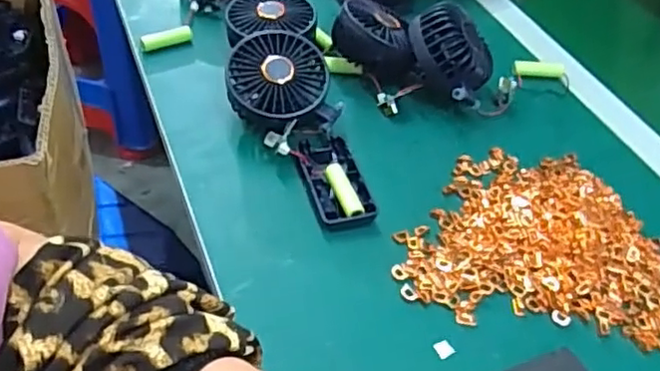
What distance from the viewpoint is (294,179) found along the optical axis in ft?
1.709

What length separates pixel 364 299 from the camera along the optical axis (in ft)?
1.473

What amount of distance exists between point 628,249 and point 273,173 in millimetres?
283

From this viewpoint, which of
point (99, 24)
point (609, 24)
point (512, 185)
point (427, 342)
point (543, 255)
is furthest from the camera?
point (99, 24)

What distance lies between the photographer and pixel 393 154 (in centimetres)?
55.5

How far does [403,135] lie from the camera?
572mm

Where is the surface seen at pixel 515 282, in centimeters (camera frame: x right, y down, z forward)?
(13.4, 7.0, 46.6)

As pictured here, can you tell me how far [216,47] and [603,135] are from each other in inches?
14.85

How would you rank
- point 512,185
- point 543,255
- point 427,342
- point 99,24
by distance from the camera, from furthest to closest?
point 99,24 → point 512,185 → point 543,255 → point 427,342

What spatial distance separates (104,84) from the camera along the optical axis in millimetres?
1357

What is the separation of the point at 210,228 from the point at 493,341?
0.723ft

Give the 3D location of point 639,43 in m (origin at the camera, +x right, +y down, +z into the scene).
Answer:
(0.442, -0.203, 0.919)

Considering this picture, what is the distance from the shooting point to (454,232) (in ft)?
1.614

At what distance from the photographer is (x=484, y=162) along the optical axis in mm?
551

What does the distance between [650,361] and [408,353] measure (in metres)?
0.164

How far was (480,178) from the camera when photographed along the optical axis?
54.0 cm

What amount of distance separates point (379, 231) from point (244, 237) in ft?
0.333

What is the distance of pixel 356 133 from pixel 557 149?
179mm

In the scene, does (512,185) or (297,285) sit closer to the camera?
(297,285)

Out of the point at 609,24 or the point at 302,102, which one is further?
the point at 609,24

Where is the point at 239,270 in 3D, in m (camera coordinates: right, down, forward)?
(-0.065, 0.061, 0.463)

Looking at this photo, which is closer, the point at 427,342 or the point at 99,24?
the point at 427,342

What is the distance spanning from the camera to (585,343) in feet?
1.437
